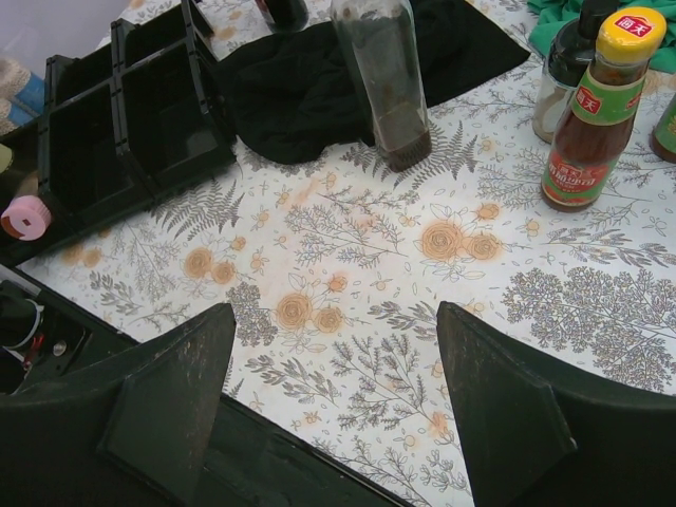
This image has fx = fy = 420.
Given the fingertips' 20cm straight-line range, does the yellow lid near x=632, y=32 lie in range? True or false?
=> False
If the goal is clearance from the black cloth near x=285, y=83, is the correct sideways move for the gripper right or left?
=> right
In this wrist-camera image, is the yellow lid near x=632, y=32 closer to the camera than the black cloth near x=285, y=83 or farther from it?
=> closer
